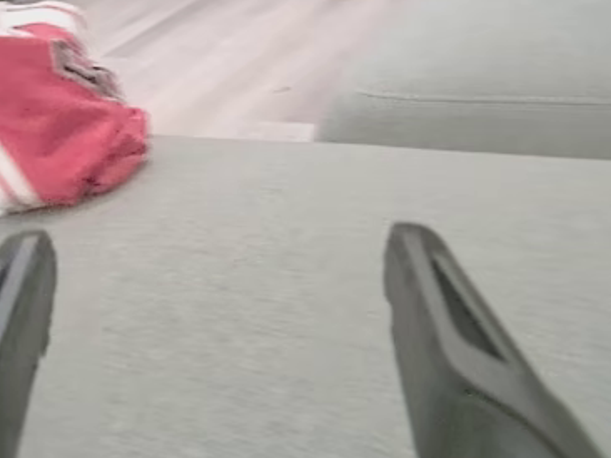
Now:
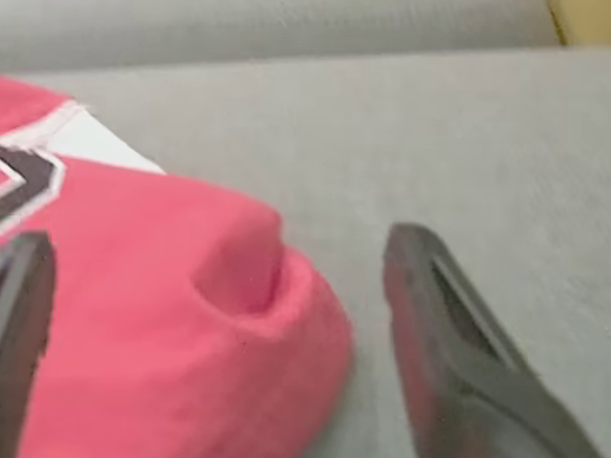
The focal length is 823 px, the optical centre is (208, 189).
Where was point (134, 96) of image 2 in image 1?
out of view
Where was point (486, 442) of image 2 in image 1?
on the gripper
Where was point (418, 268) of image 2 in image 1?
on the gripper
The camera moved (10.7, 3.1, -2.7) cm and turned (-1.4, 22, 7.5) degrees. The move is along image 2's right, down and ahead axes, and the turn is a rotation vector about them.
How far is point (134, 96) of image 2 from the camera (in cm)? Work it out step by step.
Same point in image 1: out of view, so can't triangulate
Estimated depth ≈ 41.4 cm
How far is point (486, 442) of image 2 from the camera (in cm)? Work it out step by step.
Same point in image 1: it moves with the camera, so can't triangulate
Estimated depth ≈ 7.8 cm
